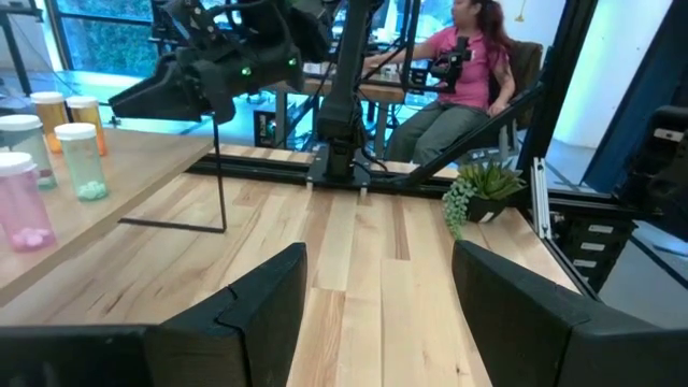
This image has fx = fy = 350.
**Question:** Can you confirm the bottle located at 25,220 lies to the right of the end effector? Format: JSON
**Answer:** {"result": false}

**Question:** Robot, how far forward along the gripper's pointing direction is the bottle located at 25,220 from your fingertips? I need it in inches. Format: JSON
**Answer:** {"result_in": 4.5}

